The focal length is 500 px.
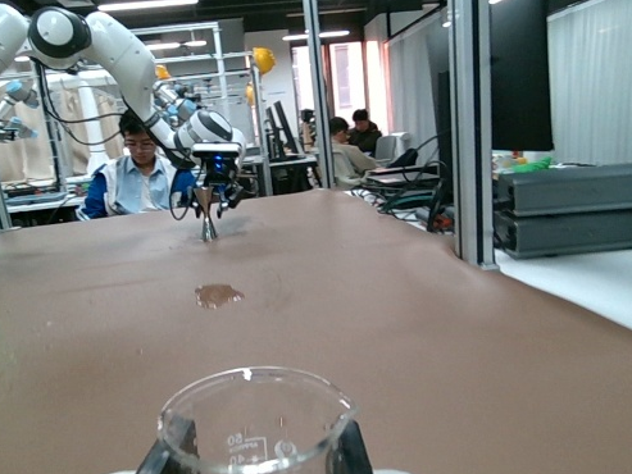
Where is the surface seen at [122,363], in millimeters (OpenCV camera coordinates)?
(-203, 132, 505)

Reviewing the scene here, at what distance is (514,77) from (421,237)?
415mm

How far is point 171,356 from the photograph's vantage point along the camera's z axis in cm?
51.2

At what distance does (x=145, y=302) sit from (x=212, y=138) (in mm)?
599

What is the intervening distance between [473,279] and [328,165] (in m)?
1.216

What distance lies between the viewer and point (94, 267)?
968mm

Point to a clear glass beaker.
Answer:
(255, 463)

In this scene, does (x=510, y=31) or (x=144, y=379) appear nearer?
(x=144, y=379)

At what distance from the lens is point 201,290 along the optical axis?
2.435 feet

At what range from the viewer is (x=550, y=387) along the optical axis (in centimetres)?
38.9

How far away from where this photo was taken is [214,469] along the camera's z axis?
0.119 m

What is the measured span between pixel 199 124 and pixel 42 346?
2.468ft

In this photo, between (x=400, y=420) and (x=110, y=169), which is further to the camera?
(x=110, y=169)

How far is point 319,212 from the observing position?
135.4cm

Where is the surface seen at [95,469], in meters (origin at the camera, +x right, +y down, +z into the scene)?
(-0.155, 0.164, 0.334)

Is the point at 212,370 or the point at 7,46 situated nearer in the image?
the point at 212,370

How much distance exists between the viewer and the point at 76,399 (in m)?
0.438

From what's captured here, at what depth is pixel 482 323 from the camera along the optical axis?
51.9cm
